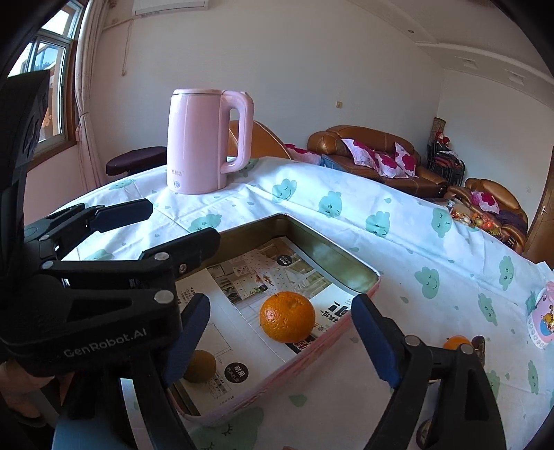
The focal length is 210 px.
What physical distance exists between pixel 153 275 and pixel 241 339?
0.124m

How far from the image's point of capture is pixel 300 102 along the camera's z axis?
6.803 feet

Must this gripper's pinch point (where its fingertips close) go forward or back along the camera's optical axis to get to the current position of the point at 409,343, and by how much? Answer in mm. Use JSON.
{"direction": "back", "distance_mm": 66}

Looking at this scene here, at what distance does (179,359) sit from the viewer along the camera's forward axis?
0.062m

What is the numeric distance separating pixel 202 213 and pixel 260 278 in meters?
0.175

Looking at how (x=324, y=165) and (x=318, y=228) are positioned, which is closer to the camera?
(x=318, y=228)

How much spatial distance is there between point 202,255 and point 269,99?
7.747ft

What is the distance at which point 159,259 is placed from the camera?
7.8cm

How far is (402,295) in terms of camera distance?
0.735ft

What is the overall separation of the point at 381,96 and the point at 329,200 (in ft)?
10.249

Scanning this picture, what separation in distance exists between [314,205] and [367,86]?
2.934 meters

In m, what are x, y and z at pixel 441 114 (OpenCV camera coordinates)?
(3.218, -2.467, 2.744)

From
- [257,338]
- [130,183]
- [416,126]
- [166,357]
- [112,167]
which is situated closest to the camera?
[166,357]

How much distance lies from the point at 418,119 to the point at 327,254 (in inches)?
161.51

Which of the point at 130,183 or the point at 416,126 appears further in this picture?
the point at 416,126

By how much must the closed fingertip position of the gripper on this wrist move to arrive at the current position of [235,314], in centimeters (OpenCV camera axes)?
(-4.3, 3.6, 6.1)

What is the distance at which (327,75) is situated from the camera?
1955 millimetres

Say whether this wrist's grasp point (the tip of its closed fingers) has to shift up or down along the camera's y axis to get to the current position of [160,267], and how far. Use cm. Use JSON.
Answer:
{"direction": "up", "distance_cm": 2.5}

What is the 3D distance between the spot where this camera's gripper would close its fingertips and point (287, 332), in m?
0.044

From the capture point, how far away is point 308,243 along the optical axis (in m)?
0.258

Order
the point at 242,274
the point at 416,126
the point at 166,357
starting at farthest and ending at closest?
the point at 416,126
the point at 242,274
the point at 166,357

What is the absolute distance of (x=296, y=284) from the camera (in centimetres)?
23.1

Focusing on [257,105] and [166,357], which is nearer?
[166,357]

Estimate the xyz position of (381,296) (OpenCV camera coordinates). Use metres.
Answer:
(0.118, 0.067, 0.221)

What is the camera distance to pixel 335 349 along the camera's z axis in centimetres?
16.7

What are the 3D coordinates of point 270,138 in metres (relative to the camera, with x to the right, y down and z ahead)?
(-0.053, -0.569, 1.113)

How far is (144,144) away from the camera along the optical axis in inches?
65.86
